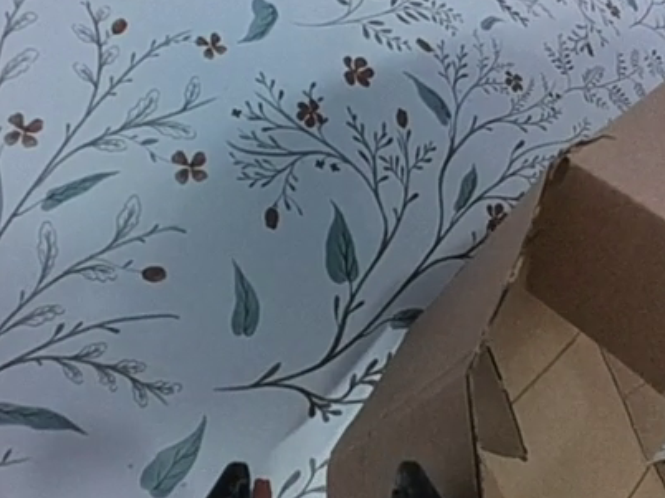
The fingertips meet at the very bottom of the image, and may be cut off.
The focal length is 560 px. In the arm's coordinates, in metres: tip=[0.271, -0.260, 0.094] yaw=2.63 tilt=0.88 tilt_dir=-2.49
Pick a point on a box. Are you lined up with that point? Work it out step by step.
Box: at (538, 389)
Spot straight below the gripper: (200, 445)
Offset right in the picture ≈ 0.153 m
Offset up in the picture ≈ 0.017 m
Picture right, in the arm's axes = (cos(yaw), sin(yaw)) = (cos(2.63), sin(2.63)) = (-0.872, 0.490)
Picture up, in the arm's axes = (-sin(yaw), cos(yaw)) = (-0.490, -0.872)
Move = offset right × picture right + offset up × picture up = 0.153 × (-0.872, 0.490) + 0.017 × (-0.490, -0.872) = (-0.142, 0.060) m
Goal = tip + move = (0.271, -0.260) + (-0.142, 0.060) = (0.129, -0.200) m
Distance to move = √((-0.142)² + 0.060²) = 0.154 m
Lined up (within 0.02 m)? 0.154 ≥ 0.02, so no
